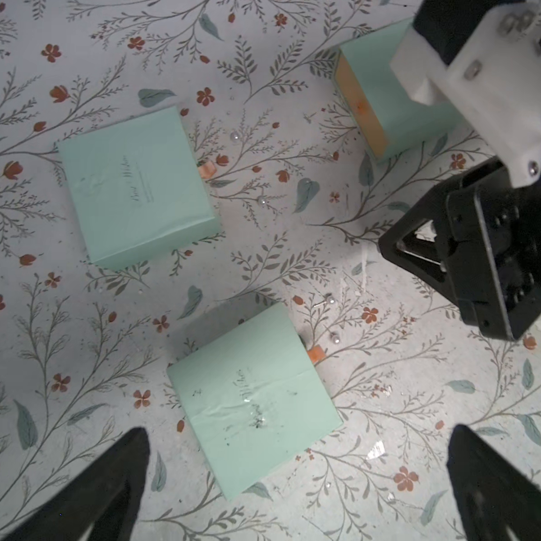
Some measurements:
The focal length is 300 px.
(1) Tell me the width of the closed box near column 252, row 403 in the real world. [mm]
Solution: 90 millimetres
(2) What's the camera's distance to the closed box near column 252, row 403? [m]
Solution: 0.207 metres
